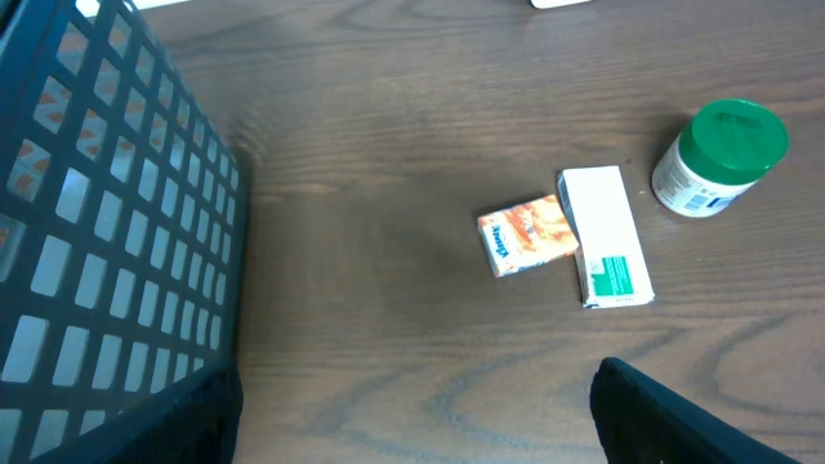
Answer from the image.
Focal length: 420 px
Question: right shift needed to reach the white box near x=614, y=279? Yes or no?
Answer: yes

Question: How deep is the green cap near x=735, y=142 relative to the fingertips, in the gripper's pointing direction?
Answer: About 23.9 cm.

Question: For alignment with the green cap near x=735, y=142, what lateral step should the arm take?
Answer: Close to 24.0 cm right.

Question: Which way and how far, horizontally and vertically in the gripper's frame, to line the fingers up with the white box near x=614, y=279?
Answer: It's 16.3 cm right and 11.2 cm down in the gripper's frame.

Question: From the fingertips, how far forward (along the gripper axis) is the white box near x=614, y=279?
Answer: Looks like 22.0 cm.

